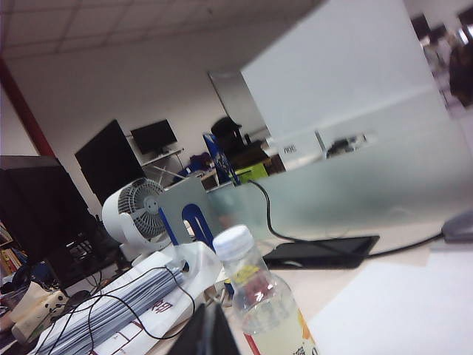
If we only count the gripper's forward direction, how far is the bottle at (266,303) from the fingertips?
15.5 cm

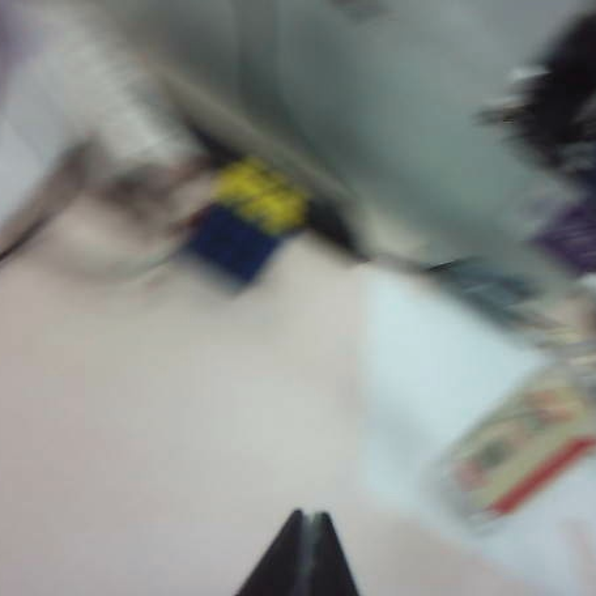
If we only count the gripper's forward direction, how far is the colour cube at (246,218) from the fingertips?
30.7 cm

